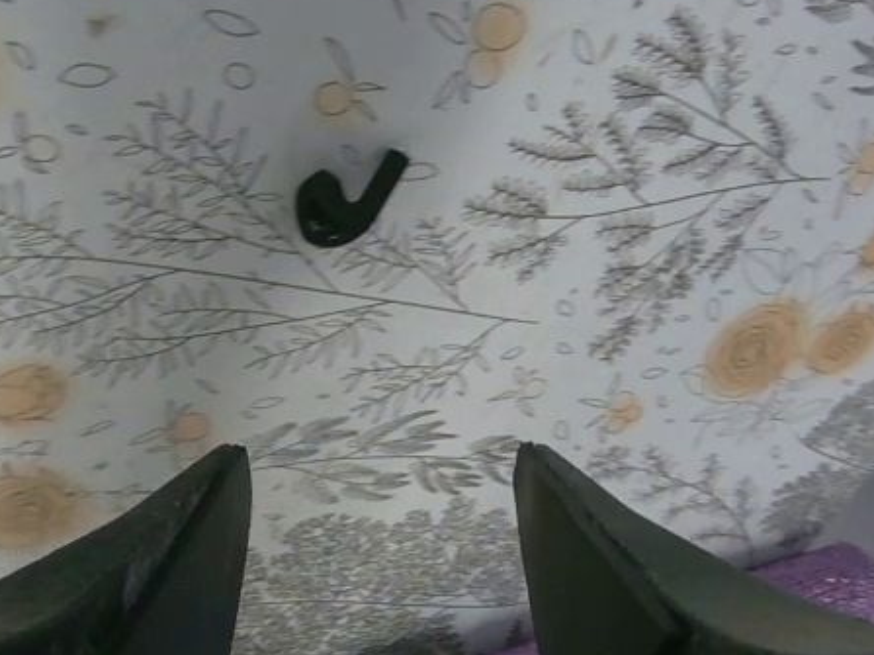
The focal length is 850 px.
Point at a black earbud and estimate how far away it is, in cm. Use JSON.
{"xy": [333, 219], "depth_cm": 20.0}
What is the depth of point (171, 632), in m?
0.10
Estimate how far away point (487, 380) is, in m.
0.26
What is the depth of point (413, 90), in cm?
20.0
